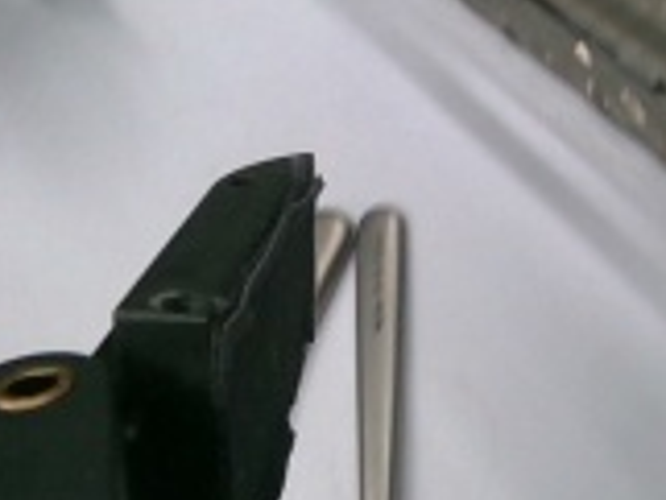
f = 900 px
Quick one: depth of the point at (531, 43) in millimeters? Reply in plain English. Looks like 253 mm.
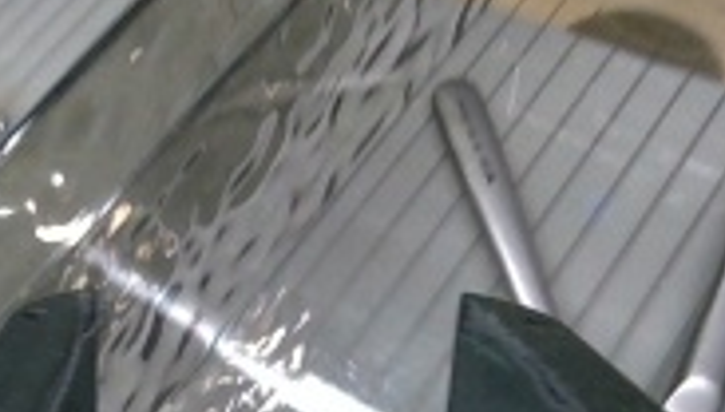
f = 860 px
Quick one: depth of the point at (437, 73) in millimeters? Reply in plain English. Looks like 260 mm.
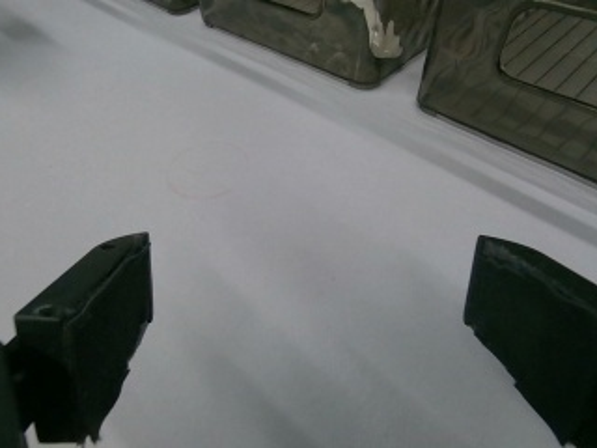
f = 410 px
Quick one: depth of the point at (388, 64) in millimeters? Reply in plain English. Looks like 228 mm.
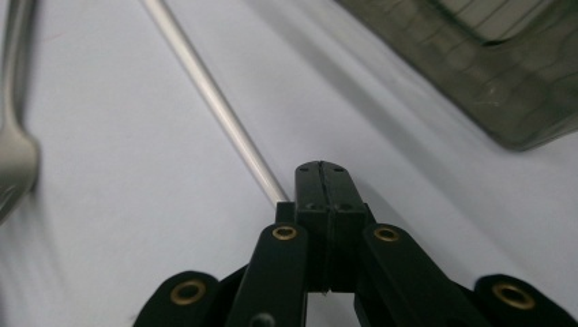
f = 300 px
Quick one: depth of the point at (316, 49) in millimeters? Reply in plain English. Looks like 126 mm.
